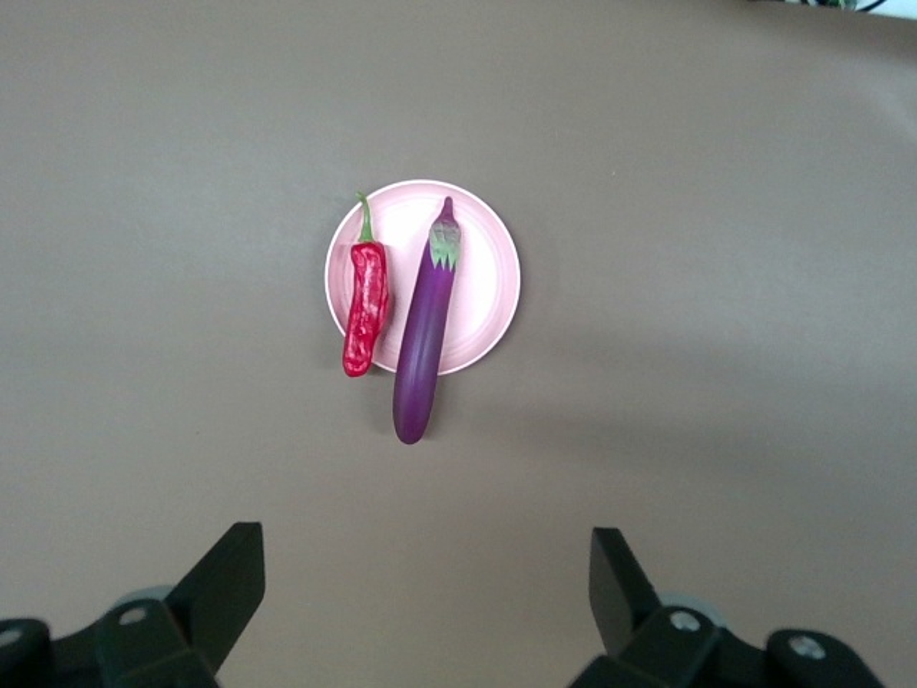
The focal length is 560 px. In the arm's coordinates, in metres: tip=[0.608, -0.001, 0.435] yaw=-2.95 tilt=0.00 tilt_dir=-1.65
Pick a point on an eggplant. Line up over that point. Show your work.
Eggplant: at (424, 330)
Spot straight below the gripper: (453, 373)
Gap right in the picture ≈ -0.026 m
Gap up in the picture ≈ 0.050 m
Picture right, in the arm's axes = (cos(yaw), sin(yaw)) = (cos(-2.95), sin(-2.95)) = (-0.982, -0.190)
Picture up, in the arm's axes = (-sin(yaw), cos(yaw)) = (0.190, -0.982)
Move = gap right × picture right + gap up × picture up = -0.026 × (-0.982, -0.190) + 0.050 × (0.190, -0.982) = (0.035, -0.044) m
New position = tip + move = (0.608, -0.001) + (0.035, -0.044) = (0.643, -0.045) m
Distance to move = √(0.035² + (-0.044)²) = 0.056 m
Lined up before moving (within 0.02 m)? 0.056 ≥ 0.02, so no
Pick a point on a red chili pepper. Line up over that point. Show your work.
Red chili pepper: at (367, 254)
Spot straight below the gripper: (453, 373)
Gap right in the picture ≈ -0.081 m
Gap up in the picture ≈ 0.125 m
Picture right, in the arm's axes = (cos(yaw), sin(yaw)) = (cos(-2.95), sin(-2.95)) = (-0.982, -0.190)
Picture up, in the arm's axes = (-sin(yaw), cos(yaw)) = (0.190, -0.982)
Move = gap right × picture right + gap up × picture up = -0.081 × (-0.982, -0.190) + 0.125 × (0.190, -0.982) = (0.103, -0.107) m
New position = tip + move = (0.608, -0.001) + (0.103, -0.107) = (0.711, -0.108) m
Distance to move = √(0.103² + (-0.107)²) = 0.149 m
Lined up before moving (within 0.02 m)? 0.149 ≥ 0.02, so no
